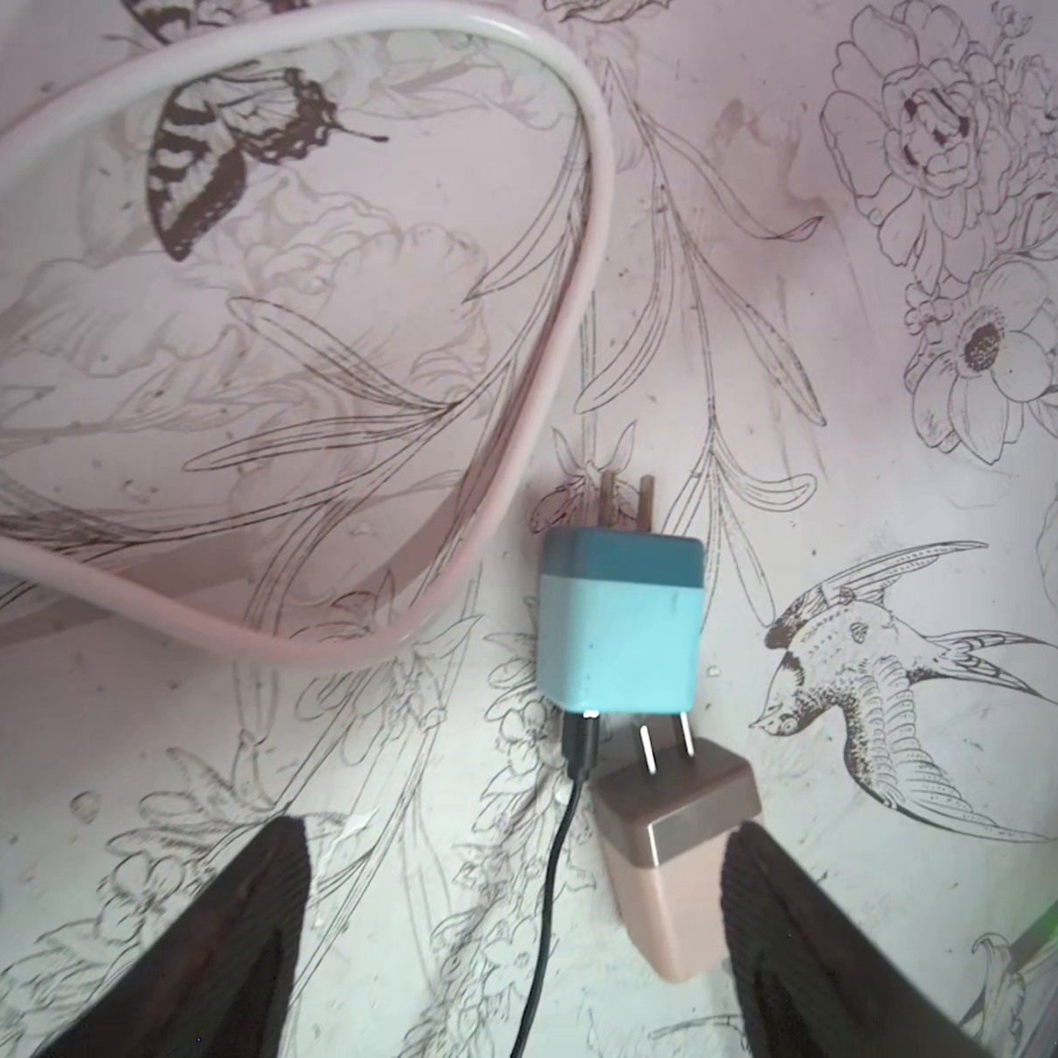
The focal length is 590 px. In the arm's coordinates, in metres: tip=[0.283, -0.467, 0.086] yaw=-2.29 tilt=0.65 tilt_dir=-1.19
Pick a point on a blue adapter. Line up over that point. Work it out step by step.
Blue adapter: pixel (619, 643)
Spot straight below the gripper: (434, 742)
Gap right in the image: about 0.042 m
Gap up in the image: about 0.026 m
Image right, in the arm's axes = (cos(yaw), sin(yaw)) = (cos(-2.29), sin(-2.29)) = (-0.659, -0.752)
Image up, in the arm's axes = (-sin(yaw), cos(yaw)) = (0.752, -0.659)
Move = gap right * image right + gap up * image up = 0.042 * (-0.659, -0.752) + 0.026 * (0.752, -0.659) = (-0.008, -0.049) m
Target = tip + move = (0.283, -0.467) + (-0.008, -0.049) = (0.275, -0.516) m
Length of the move = sqrt((-0.008)^2 + (-0.049)^2) = 0.050 m
Already lined up (within 0.02 m)? 0.050 >= 0.02, so no
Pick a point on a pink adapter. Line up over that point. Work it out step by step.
Pink adapter: pixel (672, 872)
Spot straight below the gripper: (434, 742)
Gap right in the image: about 0.057 m
Gap up in the image: about -0.029 m
Image right, in the arm's axes = (cos(yaw), sin(yaw)) = (cos(-2.29), sin(-2.29)) = (-0.659, -0.752)
Image up, in the arm's axes = (-sin(yaw), cos(yaw)) = (0.752, -0.659)
Move = gap right * image right + gap up * image up = 0.057 * (-0.659, -0.752) + (-0.029) * (0.752, -0.659) = (-0.059, -0.024) m
Target = tip + move = (0.283, -0.467) + (-0.059, -0.024) = (0.224, -0.491) m
Length of the move = sqrt((-0.059)^2 + (-0.024)^2) = 0.064 m
Already lined up (within 0.02 m)? 0.064 >= 0.02, so no
